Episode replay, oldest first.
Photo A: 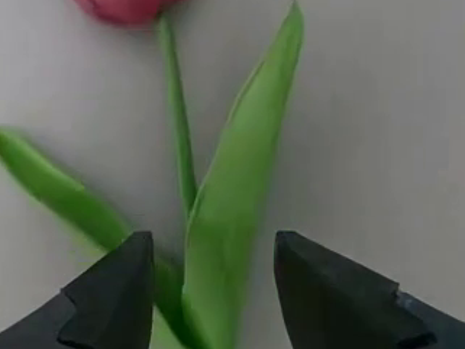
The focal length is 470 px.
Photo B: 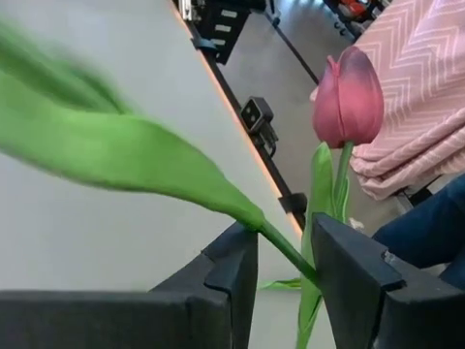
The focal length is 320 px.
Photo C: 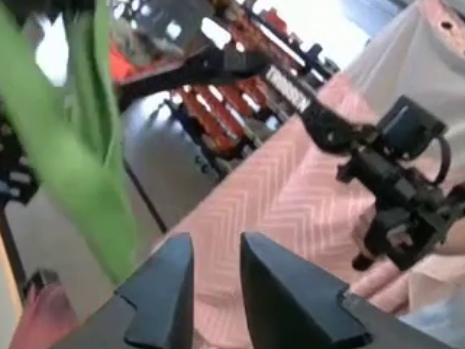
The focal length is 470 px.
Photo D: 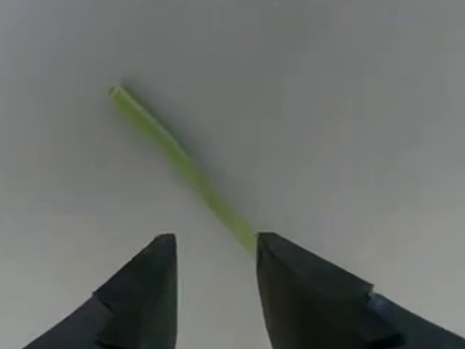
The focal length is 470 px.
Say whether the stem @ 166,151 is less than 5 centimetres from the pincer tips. yes
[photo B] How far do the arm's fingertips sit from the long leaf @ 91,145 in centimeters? 6.7 centimetres
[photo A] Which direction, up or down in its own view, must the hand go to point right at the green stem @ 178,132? up
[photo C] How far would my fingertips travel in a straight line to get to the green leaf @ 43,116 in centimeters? 5.8 centimetres
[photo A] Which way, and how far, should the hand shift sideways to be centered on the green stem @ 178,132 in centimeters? left: 0.8 centimetres
